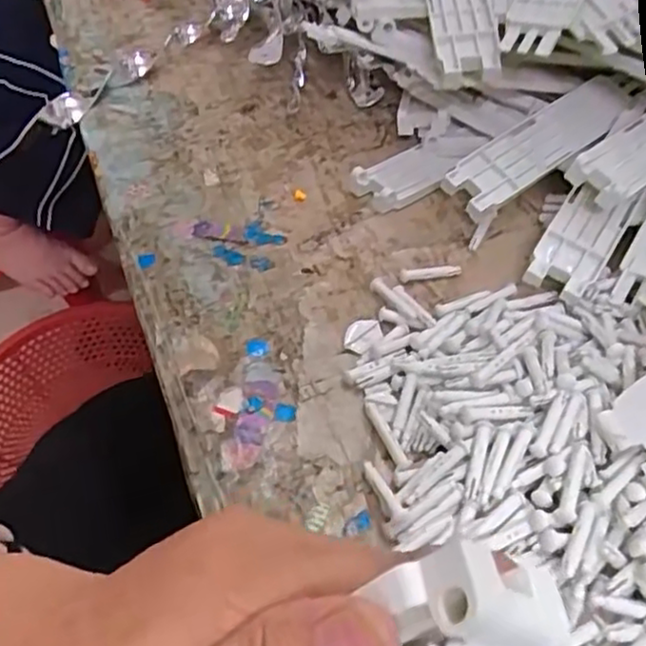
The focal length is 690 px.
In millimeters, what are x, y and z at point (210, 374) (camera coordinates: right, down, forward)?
(-61, 28, 377)

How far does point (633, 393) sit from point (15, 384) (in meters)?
1.01

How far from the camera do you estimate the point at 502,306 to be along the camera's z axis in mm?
410

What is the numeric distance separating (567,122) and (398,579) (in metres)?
0.43

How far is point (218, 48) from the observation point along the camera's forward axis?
0.62 meters

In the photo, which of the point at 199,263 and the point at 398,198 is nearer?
the point at 199,263

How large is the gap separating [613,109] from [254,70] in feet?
0.96

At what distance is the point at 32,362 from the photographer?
44.01 inches

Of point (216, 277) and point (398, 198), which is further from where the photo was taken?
point (398, 198)

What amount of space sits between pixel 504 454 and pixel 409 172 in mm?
244

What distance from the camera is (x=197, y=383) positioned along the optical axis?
0.37 meters

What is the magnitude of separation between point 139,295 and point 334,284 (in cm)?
11.7

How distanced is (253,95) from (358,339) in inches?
10.72

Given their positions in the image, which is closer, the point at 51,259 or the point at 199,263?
the point at 199,263

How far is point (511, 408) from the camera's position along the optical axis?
0.35 meters

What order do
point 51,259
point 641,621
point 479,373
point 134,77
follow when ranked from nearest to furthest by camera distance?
point 641,621, point 479,373, point 134,77, point 51,259

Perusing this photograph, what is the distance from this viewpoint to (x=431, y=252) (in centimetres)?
45.2

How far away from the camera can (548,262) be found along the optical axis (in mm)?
417

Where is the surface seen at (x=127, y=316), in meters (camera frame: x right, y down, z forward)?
(-0.326, -0.011, 1.152)

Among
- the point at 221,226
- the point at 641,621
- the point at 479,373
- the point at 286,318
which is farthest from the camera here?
the point at 221,226

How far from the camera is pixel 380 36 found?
49.0 cm

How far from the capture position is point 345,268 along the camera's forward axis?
43.6cm

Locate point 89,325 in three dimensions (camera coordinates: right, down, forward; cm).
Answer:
(-38.1, 0.5, 113.3)
